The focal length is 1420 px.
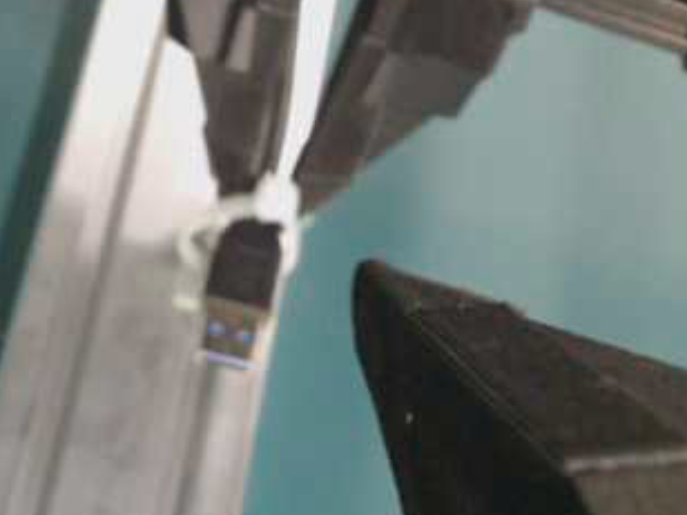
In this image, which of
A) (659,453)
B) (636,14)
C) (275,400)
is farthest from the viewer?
(275,400)

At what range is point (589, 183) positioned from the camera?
404mm

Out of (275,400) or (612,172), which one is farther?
(612,172)

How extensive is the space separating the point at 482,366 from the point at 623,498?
0.091ft

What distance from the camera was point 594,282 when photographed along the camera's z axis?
39.0 cm

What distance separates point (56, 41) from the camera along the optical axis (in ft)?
1.247

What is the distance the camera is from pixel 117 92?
0.359 metres

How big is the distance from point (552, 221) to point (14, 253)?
146mm

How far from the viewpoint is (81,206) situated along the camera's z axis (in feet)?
1.120

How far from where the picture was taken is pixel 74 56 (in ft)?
1.244

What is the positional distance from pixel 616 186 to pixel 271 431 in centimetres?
12.7

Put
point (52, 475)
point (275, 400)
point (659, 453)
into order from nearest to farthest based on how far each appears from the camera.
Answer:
point (659, 453) → point (52, 475) → point (275, 400)

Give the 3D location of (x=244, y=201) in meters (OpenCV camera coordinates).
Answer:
(-0.021, -0.012, 0.301)

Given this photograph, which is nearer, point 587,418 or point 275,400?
point 587,418

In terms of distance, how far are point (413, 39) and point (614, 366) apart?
167 mm

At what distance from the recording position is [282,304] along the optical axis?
0.362 meters

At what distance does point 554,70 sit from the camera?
418 millimetres

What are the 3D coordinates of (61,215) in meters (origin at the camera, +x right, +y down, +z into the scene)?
(-0.068, -0.010, 0.338)

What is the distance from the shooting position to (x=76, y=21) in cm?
38.4

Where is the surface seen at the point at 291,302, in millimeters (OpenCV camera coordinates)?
(-13, 11, 363)

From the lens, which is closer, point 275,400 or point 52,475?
point 52,475

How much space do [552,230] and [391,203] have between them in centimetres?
4.5

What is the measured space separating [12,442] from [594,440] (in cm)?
23.8
